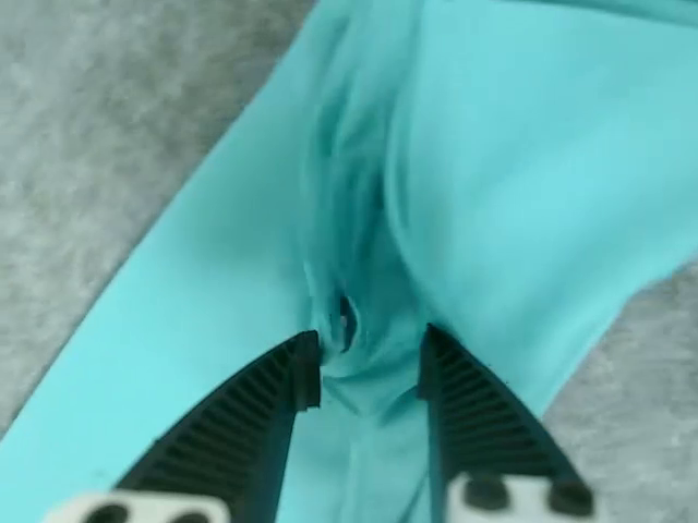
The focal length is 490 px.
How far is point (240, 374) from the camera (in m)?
0.109
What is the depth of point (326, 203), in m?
0.134
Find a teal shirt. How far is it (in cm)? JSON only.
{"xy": [525, 184], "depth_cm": 12.4}
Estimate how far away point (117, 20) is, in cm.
14.1
